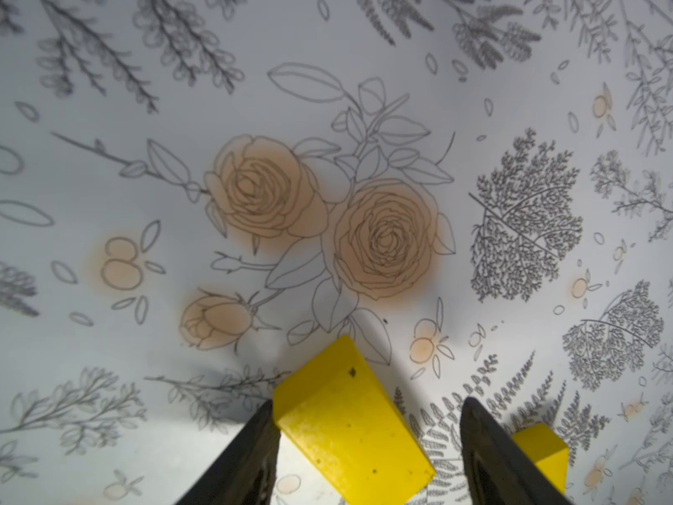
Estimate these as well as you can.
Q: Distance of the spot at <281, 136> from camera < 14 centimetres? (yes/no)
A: yes
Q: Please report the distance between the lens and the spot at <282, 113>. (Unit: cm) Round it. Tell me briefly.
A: Approximately 8 centimetres.
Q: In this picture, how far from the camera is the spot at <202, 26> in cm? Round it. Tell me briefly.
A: Somewhere near 7 centimetres.
